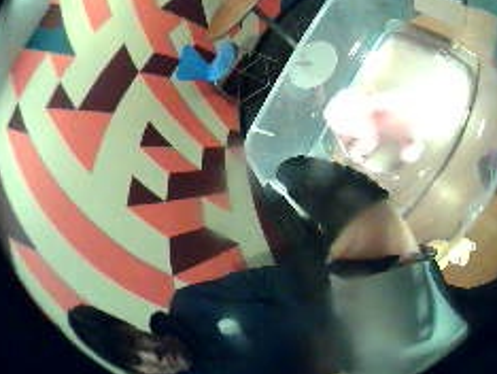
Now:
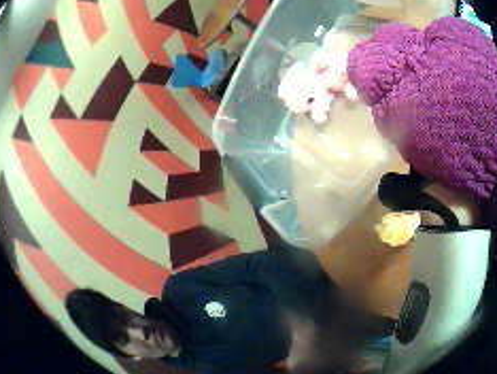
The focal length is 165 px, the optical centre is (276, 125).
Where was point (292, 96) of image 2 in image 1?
[341, 111]
